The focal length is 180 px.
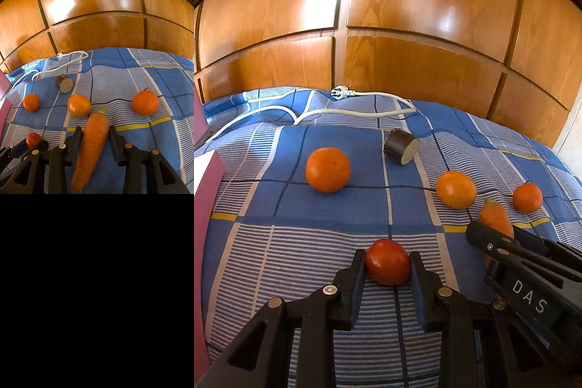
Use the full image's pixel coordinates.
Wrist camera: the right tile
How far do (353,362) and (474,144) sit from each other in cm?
31.4

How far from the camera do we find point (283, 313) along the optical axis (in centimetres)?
5.6

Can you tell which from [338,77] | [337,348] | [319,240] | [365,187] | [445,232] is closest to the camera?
[337,348]

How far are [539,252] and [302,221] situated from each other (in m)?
0.19

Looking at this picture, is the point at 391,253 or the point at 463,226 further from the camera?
the point at 463,226

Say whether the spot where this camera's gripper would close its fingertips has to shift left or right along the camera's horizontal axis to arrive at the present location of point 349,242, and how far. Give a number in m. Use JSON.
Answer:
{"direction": "left", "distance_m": 0.027}

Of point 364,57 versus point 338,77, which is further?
point 338,77

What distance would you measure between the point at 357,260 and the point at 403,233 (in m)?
0.05

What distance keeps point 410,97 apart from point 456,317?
1.351ft

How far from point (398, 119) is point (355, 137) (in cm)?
9.3

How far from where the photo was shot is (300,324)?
5.9 centimetres

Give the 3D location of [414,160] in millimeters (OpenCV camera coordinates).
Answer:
(31, -40, 211)

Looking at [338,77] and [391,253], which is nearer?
[391,253]

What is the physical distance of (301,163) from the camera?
17.5 centimetres

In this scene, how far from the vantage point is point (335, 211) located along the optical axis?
143 mm

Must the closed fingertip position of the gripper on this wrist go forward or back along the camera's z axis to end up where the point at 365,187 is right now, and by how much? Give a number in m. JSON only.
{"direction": "forward", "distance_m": 0.040}

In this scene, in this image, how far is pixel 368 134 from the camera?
22.8 centimetres

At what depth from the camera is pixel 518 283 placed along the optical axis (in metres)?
0.06

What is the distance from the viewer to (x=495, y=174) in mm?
220

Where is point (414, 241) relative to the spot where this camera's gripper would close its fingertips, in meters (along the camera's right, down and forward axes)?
(0.021, -0.009, 0.007)

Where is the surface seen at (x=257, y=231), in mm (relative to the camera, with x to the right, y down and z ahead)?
(-103, 27, 115)

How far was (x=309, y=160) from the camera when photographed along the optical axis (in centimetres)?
14.0

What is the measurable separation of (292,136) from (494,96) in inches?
18.28

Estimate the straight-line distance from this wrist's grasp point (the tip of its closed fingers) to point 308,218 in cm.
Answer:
6.6

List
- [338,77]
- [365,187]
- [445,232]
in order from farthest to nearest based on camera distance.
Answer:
[338,77] → [365,187] → [445,232]

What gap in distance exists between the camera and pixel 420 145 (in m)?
0.23

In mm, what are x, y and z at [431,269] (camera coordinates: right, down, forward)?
(31, 53, 119)
